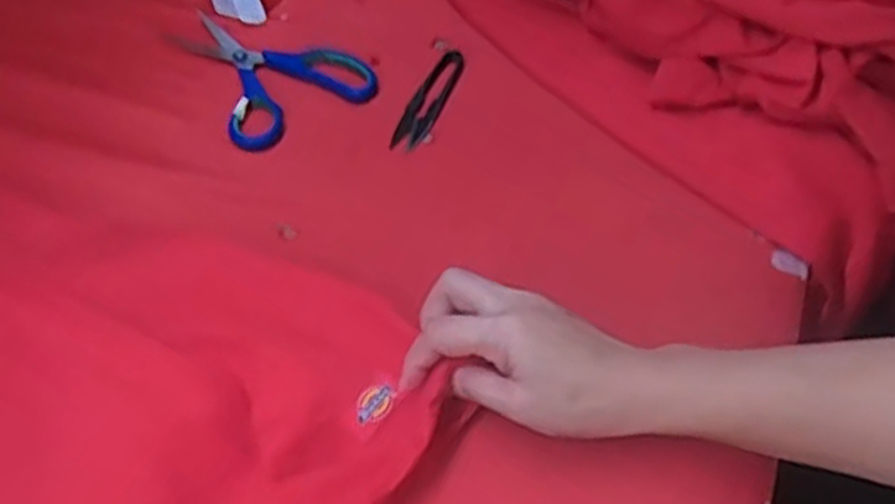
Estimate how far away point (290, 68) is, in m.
0.659
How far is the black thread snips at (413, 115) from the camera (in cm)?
63.6
